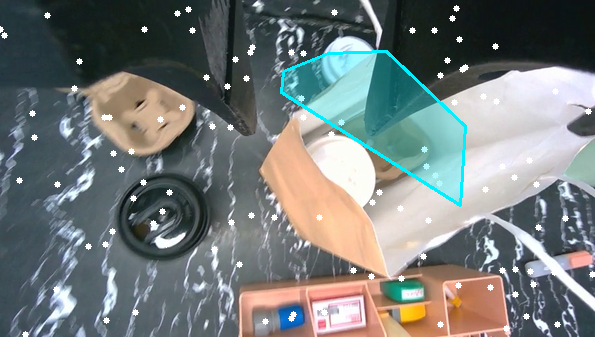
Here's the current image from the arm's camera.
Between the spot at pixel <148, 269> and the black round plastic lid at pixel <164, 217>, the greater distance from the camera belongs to the spot at pixel <148, 269>.
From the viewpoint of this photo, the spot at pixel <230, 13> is nine centimetres away.
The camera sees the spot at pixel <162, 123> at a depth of forty-one centimetres.
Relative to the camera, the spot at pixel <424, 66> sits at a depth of eight centimetres.
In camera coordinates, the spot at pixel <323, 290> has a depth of forty centimetres.
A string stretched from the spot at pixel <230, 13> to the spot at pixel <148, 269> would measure thirty-nine centimetres.
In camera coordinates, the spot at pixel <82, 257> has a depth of thirty-eight centimetres.
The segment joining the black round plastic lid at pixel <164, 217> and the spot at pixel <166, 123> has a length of seventeen centimetres.
